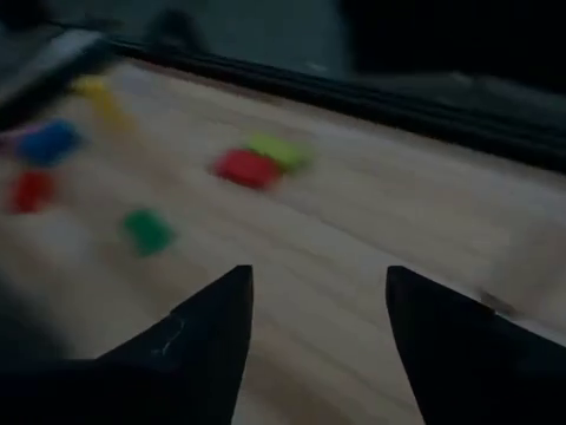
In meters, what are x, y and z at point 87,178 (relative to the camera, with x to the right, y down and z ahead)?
(-0.228, -0.039, 0.446)

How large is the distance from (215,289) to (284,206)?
26.3 centimetres

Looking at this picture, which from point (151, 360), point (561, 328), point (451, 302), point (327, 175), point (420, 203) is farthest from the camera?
point (327, 175)

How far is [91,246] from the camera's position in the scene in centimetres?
37.5

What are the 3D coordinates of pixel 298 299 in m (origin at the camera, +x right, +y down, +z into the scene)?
(0.012, 0.065, 0.288)

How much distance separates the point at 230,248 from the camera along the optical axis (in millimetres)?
333

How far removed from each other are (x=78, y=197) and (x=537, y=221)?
0.44m

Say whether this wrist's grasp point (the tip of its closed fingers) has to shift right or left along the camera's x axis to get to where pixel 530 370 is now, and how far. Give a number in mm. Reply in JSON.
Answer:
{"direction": "right", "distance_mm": 23}

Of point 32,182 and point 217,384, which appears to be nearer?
point 217,384

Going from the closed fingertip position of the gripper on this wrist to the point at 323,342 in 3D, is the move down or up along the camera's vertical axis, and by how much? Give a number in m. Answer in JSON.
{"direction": "down", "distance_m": 0.071}

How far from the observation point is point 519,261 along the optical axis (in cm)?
26.5

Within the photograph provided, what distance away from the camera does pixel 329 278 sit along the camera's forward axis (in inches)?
11.52

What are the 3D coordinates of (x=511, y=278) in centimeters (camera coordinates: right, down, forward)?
(15.7, 4.5, 25.9)

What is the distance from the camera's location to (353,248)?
304 mm

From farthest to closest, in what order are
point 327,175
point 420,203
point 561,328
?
1. point 327,175
2. point 420,203
3. point 561,328

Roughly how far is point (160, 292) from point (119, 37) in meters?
0.50

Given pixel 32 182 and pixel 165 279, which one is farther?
pixel 32 182

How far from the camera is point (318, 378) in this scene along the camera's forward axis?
249 mm

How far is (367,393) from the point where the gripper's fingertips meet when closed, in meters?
0.16

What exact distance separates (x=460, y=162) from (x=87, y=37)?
662 millimetres

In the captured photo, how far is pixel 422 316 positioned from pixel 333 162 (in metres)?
0.30

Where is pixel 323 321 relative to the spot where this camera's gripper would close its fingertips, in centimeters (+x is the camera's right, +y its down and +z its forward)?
(1.8, 5.9, 16.3)

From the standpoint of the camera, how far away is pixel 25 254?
1.282 feet

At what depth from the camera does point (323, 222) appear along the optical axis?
0.33 m

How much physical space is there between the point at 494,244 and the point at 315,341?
0.15 meters

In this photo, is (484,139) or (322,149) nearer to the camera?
(484,139)

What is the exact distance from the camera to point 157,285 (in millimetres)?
328
